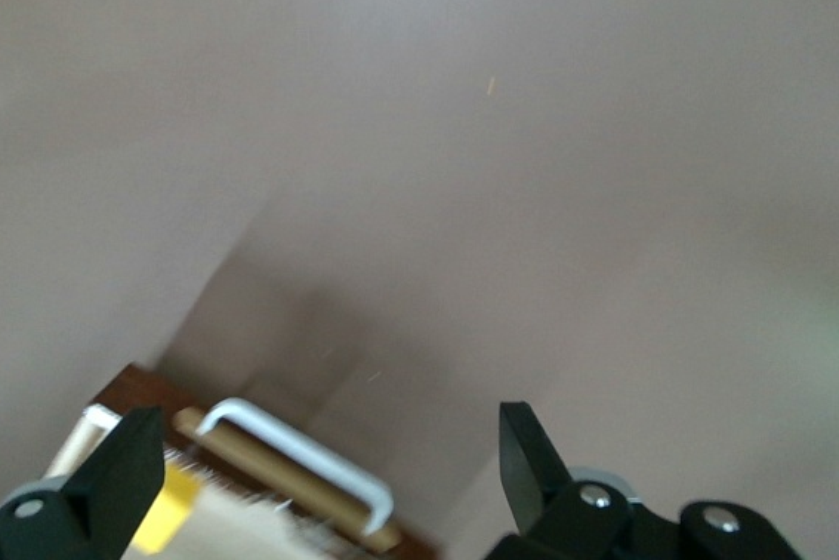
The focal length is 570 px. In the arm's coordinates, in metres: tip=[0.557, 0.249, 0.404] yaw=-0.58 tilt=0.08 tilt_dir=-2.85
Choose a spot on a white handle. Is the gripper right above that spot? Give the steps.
White handle: pixel (295, 445)
Where the gripper would land: (374, 195)
Gap right in the image ~ -0.062 m
Gap up in the image ~ -0.184 m
Image right, in the arm's axes = (cos(yaw), sin(yaw)) = (cos(-0.58), sin(-0.58)) = (0.836, -0.548)
Image up, in the arm's axes = (-sin(yaw), cos(yaw)) = (0.548, 0.836)
Move = gap right * image right + gap up * image up = -0.062 * (0.836, -0.548) + (-0.184) * (0.548, 0.836) = (-0.153, -0.120) m
Target = tip + move = (0.557, 0.249) + (-0.153, -0.120) = (0.404, 0.129) m
Distance to move = sqrt((-0.153)**2 + (-0.120)**2) = 0.194 m
Lined up (within 0.02 m)? 0.194 >= 0.02, so no
